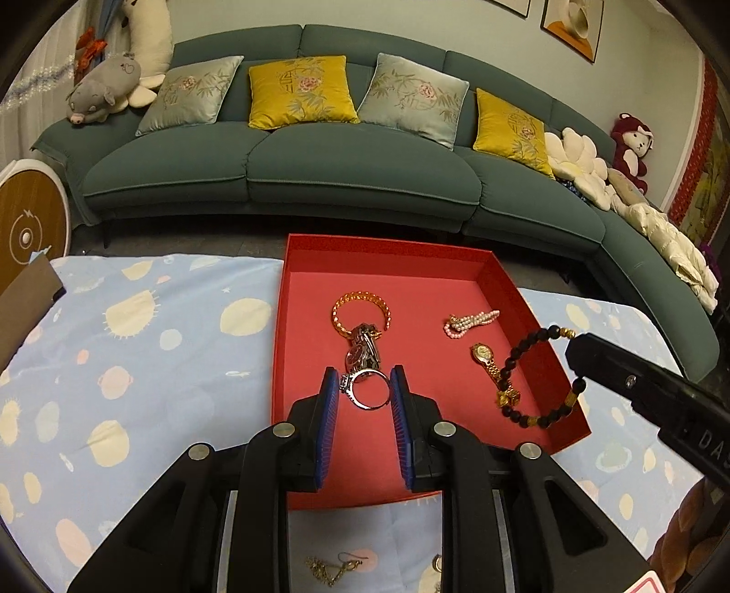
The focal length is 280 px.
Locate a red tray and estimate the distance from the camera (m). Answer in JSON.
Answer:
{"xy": [315, 278], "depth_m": 0.300}

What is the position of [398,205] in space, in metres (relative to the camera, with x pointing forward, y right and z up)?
(0.778, 0.094, 0.292)

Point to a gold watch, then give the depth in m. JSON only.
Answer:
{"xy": [488, 361], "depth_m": 0.254}

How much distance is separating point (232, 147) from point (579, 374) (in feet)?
2.98

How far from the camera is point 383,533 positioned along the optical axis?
14.5cm

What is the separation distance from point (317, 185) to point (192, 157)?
0.40 meters

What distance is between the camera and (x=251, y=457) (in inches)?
2.54

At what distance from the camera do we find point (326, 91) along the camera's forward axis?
2.768 ft

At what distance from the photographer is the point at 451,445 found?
0.07 metres

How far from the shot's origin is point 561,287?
3.686 feet

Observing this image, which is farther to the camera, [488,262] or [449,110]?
[449,110]

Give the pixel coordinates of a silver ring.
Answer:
[367, 388]

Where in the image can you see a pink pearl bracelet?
[470,322]

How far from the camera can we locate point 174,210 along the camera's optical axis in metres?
0.72

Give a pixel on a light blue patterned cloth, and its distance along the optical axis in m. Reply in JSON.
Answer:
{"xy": [137, 365], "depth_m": 0.188}

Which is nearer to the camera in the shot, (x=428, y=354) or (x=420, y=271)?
(x=428, y=354)

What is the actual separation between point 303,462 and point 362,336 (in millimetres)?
171

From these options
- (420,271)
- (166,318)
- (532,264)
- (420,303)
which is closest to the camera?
(166,318)

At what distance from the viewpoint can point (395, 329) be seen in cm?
27.2

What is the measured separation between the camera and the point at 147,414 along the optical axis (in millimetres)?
164

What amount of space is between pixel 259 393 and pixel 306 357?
2.02 inches

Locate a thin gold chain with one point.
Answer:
[321, 573]

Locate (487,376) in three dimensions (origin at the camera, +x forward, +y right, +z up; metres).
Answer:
(0.250, 0.116, -0.067)
